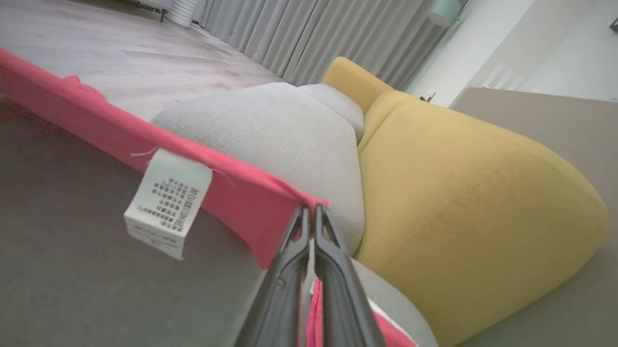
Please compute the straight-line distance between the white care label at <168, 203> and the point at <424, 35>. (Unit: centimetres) 369.0 centimetres.
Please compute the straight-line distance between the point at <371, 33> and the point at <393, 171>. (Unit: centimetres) 303.2 centimetres.
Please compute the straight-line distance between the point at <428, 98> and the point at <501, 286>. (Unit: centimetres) 192.3 centimetres.
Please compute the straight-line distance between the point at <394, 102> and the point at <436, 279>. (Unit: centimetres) 128.0 centimetres.
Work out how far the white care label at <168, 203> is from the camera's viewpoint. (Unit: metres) 0.102 metres.
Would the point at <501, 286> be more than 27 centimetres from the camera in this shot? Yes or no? Yes.
